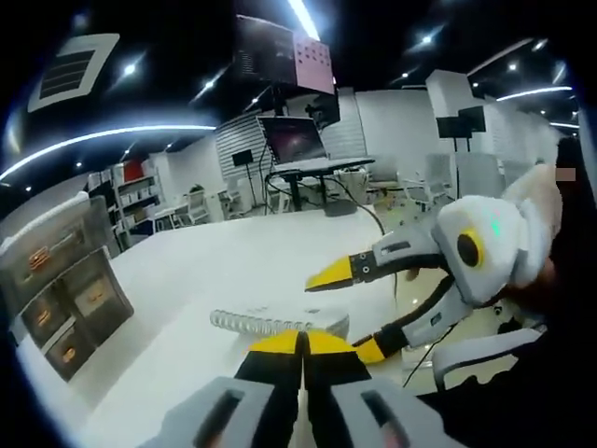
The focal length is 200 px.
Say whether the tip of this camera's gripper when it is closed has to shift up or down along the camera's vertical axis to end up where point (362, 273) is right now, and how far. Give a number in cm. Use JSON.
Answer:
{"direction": "up", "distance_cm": 2.0}

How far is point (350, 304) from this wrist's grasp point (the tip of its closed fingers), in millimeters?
117

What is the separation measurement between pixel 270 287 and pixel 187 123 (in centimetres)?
513.0

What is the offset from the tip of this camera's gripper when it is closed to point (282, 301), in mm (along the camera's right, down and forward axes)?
(-24, 35, 127)

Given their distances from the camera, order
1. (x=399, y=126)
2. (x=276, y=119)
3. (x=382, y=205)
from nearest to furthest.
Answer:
(x=276, y=119)
(x=382, y=205)
(x=399, y=126)

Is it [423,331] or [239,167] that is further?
[239,167]

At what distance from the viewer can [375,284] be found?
24.6 cm

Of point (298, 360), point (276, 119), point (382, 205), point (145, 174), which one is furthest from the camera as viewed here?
point (145, 174)

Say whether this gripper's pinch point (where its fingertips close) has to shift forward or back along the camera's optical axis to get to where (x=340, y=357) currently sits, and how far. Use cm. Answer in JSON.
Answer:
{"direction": "back", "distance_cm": 5.4}

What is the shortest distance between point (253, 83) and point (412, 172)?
3971 millimetres

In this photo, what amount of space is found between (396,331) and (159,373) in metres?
0.250

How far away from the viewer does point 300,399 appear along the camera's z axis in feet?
0.388

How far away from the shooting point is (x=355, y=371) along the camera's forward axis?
2.37 inches

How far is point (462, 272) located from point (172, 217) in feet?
13.419

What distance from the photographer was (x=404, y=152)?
12.448 ft

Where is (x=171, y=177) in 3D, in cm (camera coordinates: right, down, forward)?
(-389.5, -175.6, 470.6)

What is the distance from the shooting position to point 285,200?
230.7 centimetres

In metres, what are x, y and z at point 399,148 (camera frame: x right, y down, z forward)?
(2.242, -2.027, 3.801)

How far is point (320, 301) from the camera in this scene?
237 mm

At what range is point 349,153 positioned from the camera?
4.272 meters

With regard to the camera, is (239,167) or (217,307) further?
(239,167)

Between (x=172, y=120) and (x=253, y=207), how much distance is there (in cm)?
306.9

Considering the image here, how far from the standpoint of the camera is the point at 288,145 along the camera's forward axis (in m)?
0.747

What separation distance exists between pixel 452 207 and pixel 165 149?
6.374 meters

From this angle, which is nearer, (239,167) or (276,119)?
(276,119)

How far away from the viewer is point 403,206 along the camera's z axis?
117.39 inches

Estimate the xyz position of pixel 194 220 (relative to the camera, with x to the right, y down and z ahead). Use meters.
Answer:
(-2.027, -0.305, 3.297)
